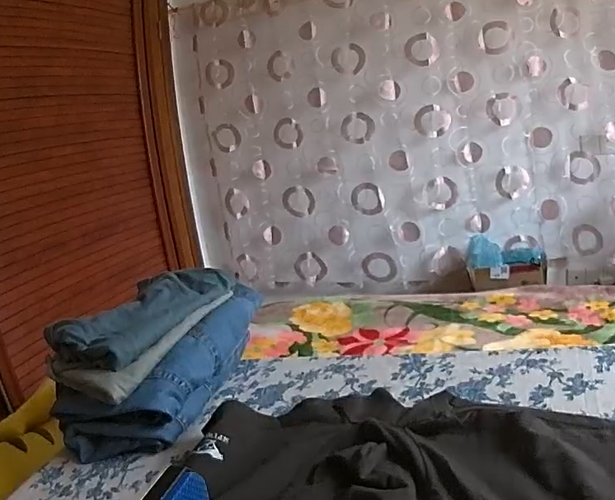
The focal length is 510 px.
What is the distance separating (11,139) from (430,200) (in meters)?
1.655

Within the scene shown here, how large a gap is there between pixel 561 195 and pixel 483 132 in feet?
1.369

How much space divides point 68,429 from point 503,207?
1949 mm

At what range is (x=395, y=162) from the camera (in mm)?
2186

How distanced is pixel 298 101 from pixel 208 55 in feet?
1.825

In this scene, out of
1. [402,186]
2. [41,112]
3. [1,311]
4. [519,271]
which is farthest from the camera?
[402,186]

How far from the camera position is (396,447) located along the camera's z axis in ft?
1.102

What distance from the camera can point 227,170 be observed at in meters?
2.488

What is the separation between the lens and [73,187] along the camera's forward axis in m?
1.198

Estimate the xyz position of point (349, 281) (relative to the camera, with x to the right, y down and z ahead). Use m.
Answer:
(0.194, 0.145, 2.371)

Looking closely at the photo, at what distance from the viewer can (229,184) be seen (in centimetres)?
250.1

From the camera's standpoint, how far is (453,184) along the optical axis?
2119 millimetres

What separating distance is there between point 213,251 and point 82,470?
7.242ft

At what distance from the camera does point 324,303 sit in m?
1.588

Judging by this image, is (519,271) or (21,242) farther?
(519,271)

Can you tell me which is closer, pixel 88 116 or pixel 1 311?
pixel 1 311

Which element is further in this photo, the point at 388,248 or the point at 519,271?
the point at 388,248

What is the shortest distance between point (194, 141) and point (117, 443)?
2.233 m

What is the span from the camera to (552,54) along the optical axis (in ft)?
6.062

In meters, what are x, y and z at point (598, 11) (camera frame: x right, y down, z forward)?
(1.106, -1.039, 1.732)

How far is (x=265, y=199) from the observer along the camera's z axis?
2449 mm

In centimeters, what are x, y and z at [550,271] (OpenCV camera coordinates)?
(99.4, 7.1, 198.1)

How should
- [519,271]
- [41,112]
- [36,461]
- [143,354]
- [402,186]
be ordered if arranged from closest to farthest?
[143,354] < [36,461] < [41,112] < [519,271] < [402,186]
